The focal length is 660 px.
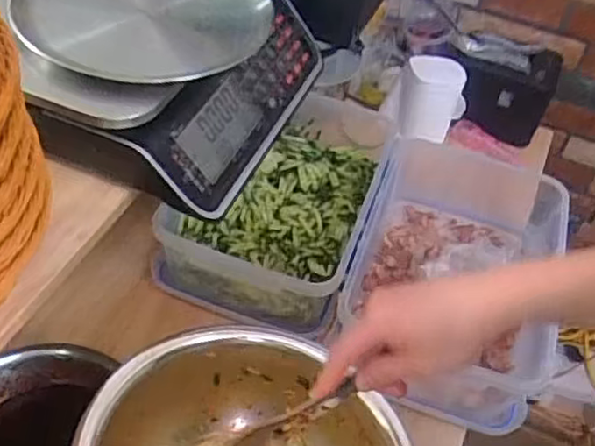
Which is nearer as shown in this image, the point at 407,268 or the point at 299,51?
the point at 299,51

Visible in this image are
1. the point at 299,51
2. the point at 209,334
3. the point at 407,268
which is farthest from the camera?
the point at 407,268

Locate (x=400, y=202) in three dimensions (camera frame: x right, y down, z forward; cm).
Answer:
(15.1, -2.8, 98.3)

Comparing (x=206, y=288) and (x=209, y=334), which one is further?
(x=206, y=288)

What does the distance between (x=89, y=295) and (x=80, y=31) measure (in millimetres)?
359

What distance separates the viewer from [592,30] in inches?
41.30

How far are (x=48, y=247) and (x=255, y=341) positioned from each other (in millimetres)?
210

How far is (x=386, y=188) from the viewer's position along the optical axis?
2.834ft

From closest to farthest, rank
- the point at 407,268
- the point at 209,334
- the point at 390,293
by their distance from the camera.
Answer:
the point at 390,293 → the point at 209,334 → the point at 407,268

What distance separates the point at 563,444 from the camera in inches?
49.65

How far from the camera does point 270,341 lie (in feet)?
2.06

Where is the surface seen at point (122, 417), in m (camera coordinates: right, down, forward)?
(-0.166, 0.184, 0.606)

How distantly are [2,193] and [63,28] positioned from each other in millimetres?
239

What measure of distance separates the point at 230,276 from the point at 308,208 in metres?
0.18

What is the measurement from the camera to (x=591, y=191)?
1227 mm

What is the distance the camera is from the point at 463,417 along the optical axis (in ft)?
2.52

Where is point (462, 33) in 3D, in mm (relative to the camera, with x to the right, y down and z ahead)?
(264, -303, 1089)

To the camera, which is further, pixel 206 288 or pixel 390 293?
pixel 206 288

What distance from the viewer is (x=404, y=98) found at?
107.7 centimetres

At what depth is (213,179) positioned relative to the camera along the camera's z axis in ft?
2.05

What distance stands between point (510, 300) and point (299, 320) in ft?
1.38

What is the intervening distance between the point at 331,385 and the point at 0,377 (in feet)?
1.32

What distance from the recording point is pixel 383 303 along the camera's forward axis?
0.46 m
